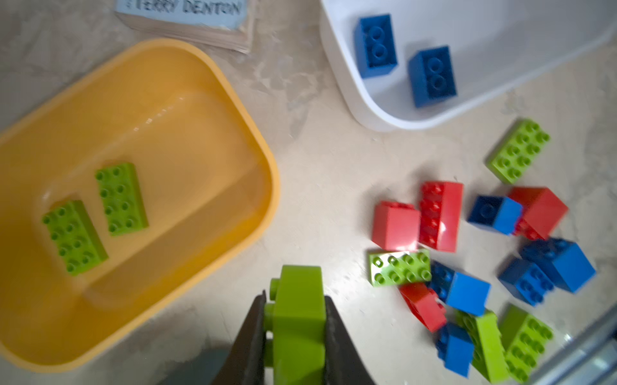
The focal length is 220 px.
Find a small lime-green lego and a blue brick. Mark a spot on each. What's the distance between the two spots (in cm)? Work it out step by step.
Small lime-green lego: pixel (74, 234), depth ≈ 21.3 cm
Blue brick: pixel (373, 36), depth ≈ 22.4 cm
Difference across the image ≈ 35.6 cm
Depth difference = 22.4 - 21.3 = 1.1 cm
Total distance = sqrt(difference across the image^2 + depth difference^2) = sqrt(35.6^2 + 1.1^2) = 35.6 cm
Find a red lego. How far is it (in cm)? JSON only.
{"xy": [442, 194], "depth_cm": 21.3}
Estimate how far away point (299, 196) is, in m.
0.233
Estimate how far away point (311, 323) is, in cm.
7.2
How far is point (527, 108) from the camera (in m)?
0.248
